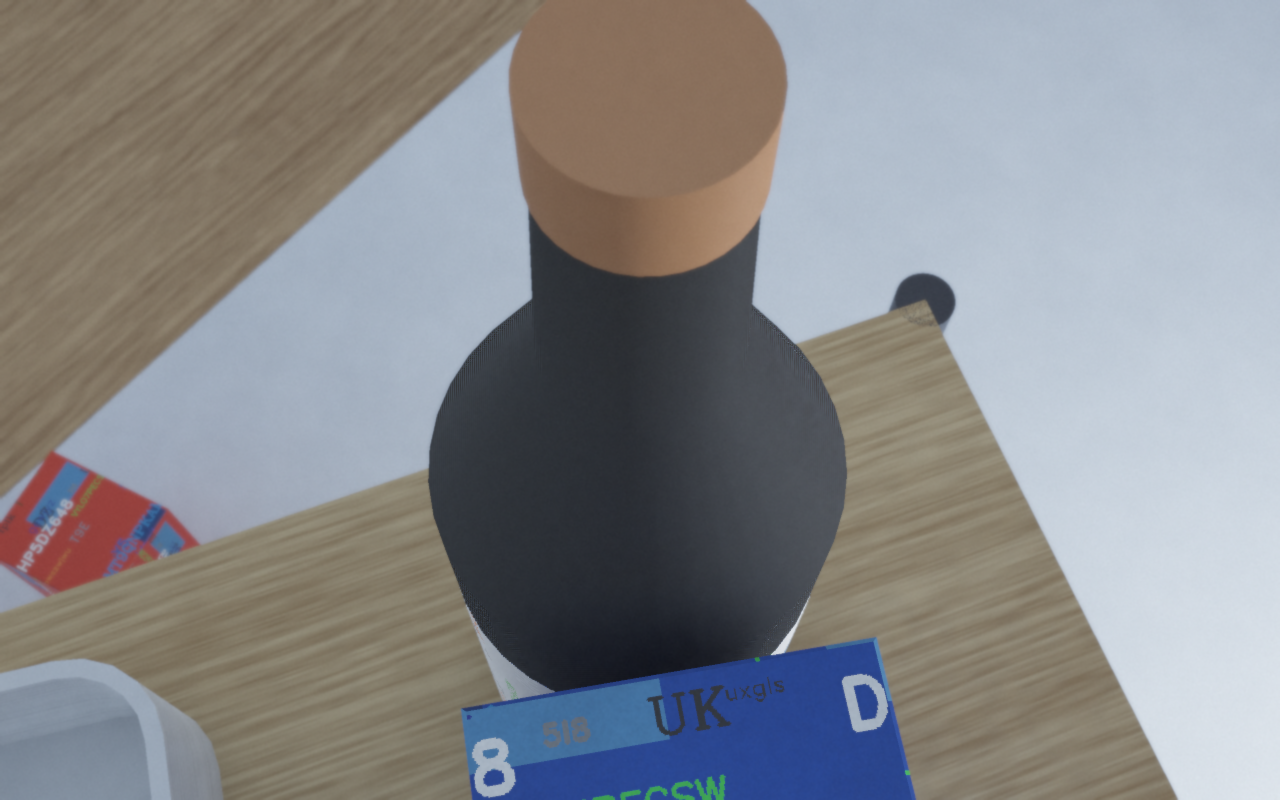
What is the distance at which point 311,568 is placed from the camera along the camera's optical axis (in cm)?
44.1

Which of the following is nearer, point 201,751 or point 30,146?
point 201,751

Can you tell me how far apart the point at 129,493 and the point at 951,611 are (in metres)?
0.512

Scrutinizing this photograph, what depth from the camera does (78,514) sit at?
778 mm

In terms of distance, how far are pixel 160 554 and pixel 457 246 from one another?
31.0 cm

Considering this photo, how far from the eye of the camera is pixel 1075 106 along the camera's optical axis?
104.5 cm

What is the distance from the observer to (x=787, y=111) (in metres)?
1.041

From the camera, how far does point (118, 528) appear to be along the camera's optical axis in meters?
0.776

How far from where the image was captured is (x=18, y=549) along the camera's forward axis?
77.0 cm

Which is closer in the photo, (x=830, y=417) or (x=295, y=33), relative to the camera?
(x=830, y=417)

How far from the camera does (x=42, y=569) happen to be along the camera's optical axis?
2.513 ft

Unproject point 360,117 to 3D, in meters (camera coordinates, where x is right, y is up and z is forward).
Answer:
(-0.363, 0.367, 1.844)

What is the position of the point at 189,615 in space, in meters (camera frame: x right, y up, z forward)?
(-0.138, -0.066, 0.435)

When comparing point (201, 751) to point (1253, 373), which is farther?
point (1253, 373)

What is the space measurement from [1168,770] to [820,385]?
0.700 meters

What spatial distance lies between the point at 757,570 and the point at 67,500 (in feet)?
2.105

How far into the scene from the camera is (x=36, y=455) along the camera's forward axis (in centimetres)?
165.3

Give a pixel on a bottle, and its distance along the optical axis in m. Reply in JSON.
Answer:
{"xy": [638, 367], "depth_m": 0.184}
